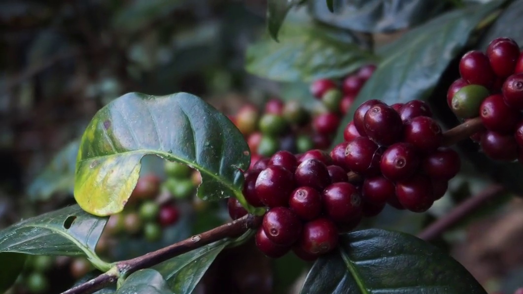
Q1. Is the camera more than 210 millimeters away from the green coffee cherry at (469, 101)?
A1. yes

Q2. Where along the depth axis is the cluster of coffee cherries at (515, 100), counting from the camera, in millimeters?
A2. about 282 millimeters

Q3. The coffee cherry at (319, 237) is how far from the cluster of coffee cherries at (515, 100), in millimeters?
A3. about 81 millimeters

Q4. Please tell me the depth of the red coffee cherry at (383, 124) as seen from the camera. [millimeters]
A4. about 277 millimeters

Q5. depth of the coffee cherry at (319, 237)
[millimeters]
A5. about 278 millimeters

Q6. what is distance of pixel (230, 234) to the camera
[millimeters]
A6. about 290 millimeters

